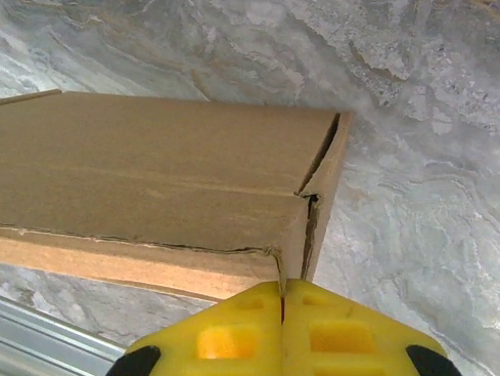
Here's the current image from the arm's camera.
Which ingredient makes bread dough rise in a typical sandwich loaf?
Yeast

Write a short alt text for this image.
Yellow gripper fingers at the corner of a brown cardboard box on a grey marbled surface.

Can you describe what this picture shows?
A flat brown cardboard box lies on a grey marble-patterned surface, with two yellow gripper fingers meeting at its near corner and a strip of metal at the lower left.

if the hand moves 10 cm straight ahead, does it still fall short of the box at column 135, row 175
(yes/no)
no

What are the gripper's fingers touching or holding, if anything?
The corner of a cardboard box

